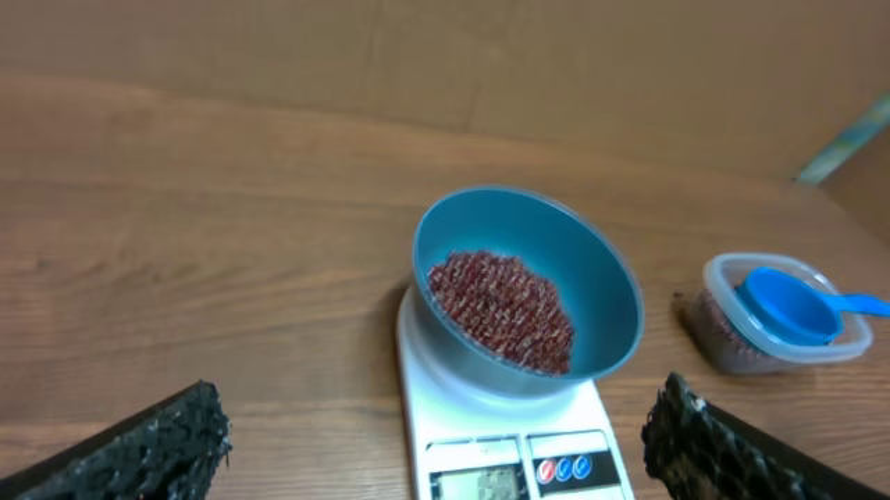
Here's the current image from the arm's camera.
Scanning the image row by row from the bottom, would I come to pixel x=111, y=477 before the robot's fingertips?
Yep.
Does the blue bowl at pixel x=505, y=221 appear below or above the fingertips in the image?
Above.
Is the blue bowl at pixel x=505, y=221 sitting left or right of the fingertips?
Right.
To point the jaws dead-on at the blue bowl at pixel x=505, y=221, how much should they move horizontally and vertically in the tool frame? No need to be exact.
Right by 0.05m, down by 0.07m.
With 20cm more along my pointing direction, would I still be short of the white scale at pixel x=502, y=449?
Nope.
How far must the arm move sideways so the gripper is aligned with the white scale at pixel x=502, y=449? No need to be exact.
Right by 0.04m.
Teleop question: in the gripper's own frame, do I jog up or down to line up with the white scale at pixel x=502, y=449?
Down.
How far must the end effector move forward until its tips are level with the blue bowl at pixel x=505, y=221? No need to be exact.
0.28m.
